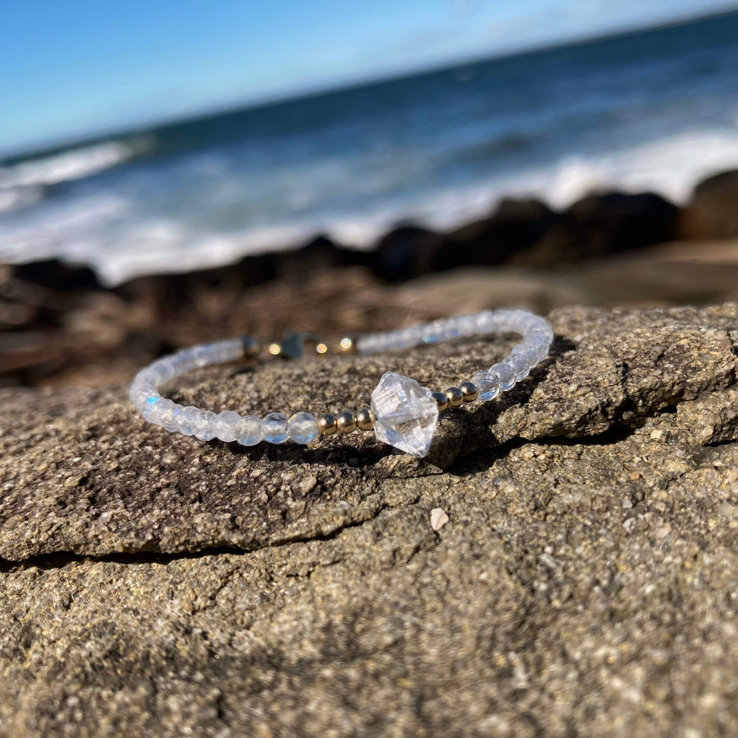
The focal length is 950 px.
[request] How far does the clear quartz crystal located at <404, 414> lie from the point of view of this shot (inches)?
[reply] Depth: 4.8 in.
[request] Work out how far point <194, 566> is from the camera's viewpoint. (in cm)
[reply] Depth: 12.0 cm.
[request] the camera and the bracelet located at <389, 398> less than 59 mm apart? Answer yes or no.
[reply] No
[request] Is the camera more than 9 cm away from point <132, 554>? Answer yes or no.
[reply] Yes
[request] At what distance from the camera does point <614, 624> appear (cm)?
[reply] Around 10.5 cm.
